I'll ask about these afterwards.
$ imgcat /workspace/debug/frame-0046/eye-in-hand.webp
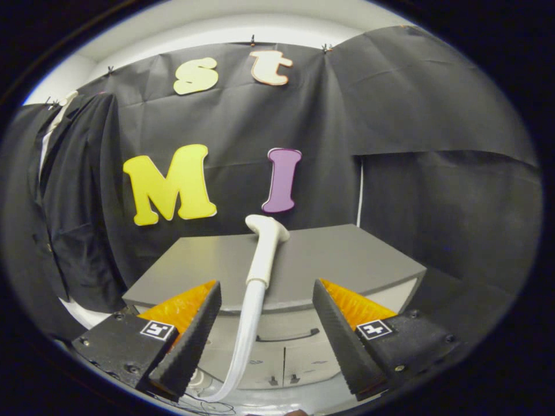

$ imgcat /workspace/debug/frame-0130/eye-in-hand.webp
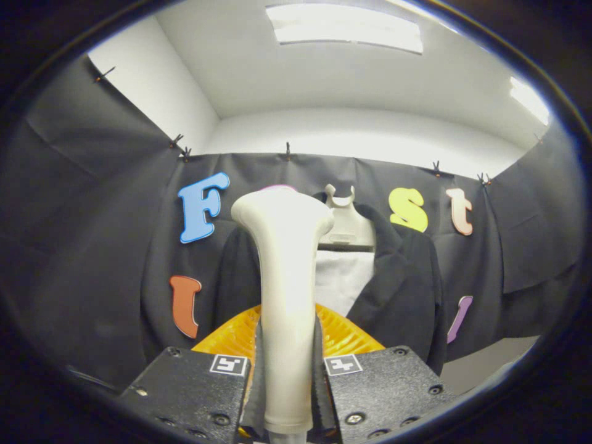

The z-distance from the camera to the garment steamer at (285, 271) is 12 centimetres.
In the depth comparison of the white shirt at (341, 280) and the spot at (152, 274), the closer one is the white shirt at (341, 280).
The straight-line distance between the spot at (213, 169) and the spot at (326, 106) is 130 centimetres.
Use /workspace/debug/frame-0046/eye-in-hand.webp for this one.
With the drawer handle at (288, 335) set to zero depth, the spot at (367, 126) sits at 36 centimetres.
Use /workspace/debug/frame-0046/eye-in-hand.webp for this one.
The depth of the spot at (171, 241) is 65 centimetres.
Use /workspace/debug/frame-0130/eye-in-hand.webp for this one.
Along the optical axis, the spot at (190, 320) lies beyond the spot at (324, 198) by 19 centimetres.
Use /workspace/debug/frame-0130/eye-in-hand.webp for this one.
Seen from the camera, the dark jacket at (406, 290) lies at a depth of 26 centimetres.
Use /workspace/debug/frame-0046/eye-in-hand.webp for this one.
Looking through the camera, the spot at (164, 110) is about 54 centimetres away.
